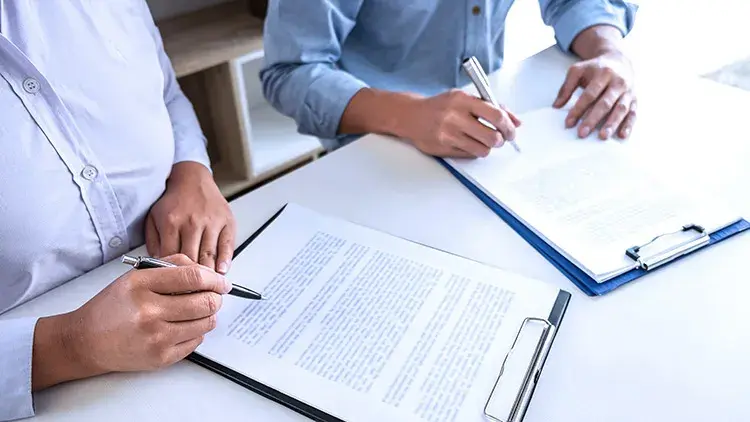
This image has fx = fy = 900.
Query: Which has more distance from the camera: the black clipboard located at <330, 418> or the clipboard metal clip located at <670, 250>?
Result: The clipboard metal clip.
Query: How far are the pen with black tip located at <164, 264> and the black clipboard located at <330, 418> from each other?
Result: Approx. 19.9 cm.
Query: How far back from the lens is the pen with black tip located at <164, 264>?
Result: Approx. 77.9 cm.
